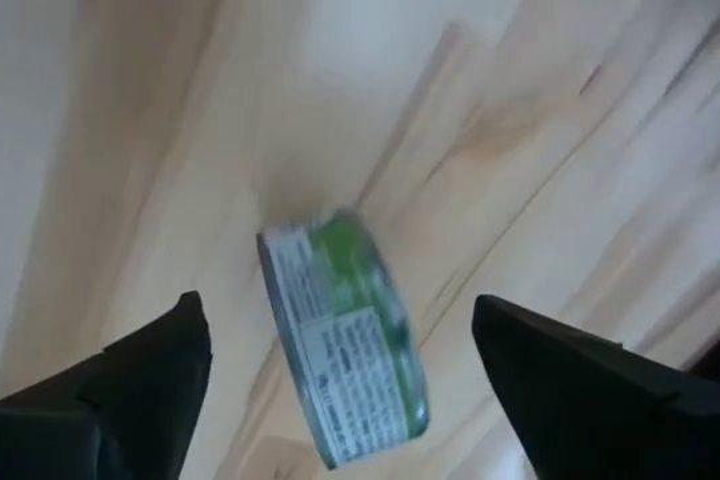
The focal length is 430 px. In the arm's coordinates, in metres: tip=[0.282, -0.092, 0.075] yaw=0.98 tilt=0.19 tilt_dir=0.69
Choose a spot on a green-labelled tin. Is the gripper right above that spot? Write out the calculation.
Green-labelled tin: at (346, 332)
Going straight down, the gripper lands at: (350, 314)
Gap right in the image ≈ -0.001 m
Gap up in the image ≈ -0.003 m
Image right, in the arm's axes = (cos(yaw), sin(yaw)) = (cos(0.98), sin(0.98)) = (0.557, 0.830)
Image up, in the arm's axes = (-sin(yaw), cos(yaw)) = (-0.830, 0.557)
Move = gap right * image right + gap up * image up = -0.001 * (0.557, 0.830) + (-0.003) * (-0.830, 0.557) = (0.002, -0.003) m
Target = tip + move = (0.282, -0.092) + (0.002, -0.003) = (0.284, -0.095) m
Distance to move = sqrt(0.002^2 + (-0.003)^2) = 0.004 m
Lined up (within 0.02 m)? 0.004 < 0.02, so yes
